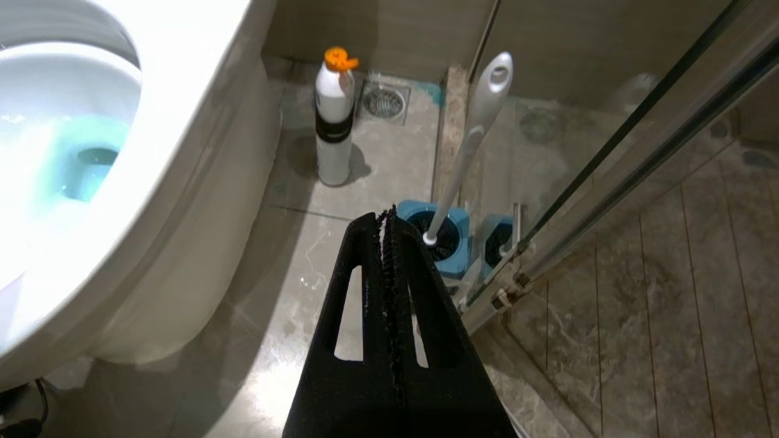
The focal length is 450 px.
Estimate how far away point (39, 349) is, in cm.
32.7
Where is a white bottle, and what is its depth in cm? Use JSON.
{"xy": [335, 80], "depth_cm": 62.7}
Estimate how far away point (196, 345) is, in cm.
70.6
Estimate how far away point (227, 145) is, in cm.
64.4
